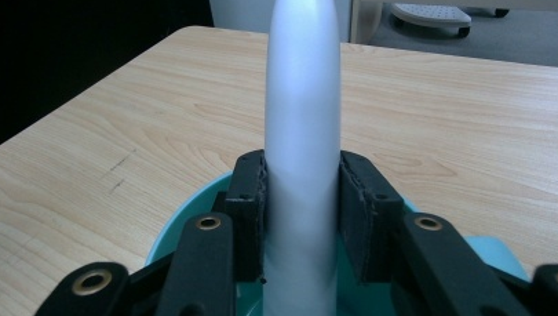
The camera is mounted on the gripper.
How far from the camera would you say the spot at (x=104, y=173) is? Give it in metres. That's 0.263 m.
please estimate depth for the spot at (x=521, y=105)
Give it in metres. It's about 0.274 m away.
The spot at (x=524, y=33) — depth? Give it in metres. The depth is 1.517 m.
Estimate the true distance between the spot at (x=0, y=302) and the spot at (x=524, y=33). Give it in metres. My estimate is 2.071 m.
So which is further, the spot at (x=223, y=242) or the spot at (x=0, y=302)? The spot at (x=0, y=302) sits farther back.
